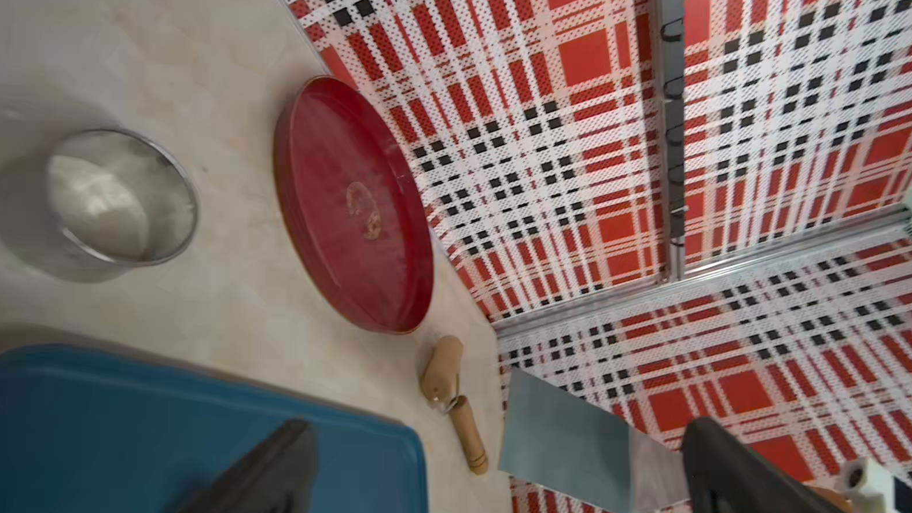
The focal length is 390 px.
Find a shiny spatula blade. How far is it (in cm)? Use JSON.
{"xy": [572, 447], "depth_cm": 31.1}
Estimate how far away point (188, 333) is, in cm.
23.7
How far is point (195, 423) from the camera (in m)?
0.221
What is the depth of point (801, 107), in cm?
65.6
